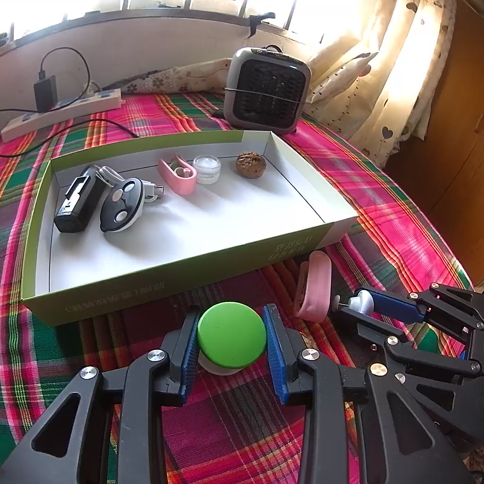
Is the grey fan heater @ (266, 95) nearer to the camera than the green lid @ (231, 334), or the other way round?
the green lid
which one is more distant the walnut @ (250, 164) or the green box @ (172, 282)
the walnut
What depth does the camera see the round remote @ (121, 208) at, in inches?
6in
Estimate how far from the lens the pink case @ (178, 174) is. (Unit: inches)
8in
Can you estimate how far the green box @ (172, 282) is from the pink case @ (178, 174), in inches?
5in
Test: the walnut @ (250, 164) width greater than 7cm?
no
